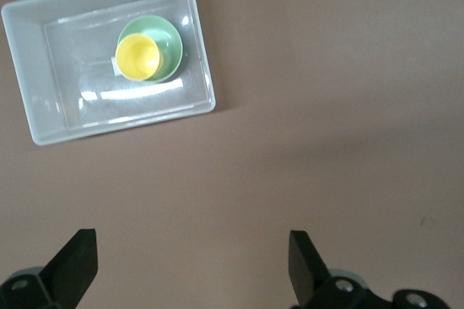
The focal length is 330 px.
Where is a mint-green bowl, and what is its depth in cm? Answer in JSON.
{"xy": [153, 26], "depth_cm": 62.7}
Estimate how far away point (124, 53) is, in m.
0.55
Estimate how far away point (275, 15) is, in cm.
62.0
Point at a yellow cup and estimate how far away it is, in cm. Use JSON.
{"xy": [138, 57], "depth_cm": 56.0}
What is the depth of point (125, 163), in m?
0.66
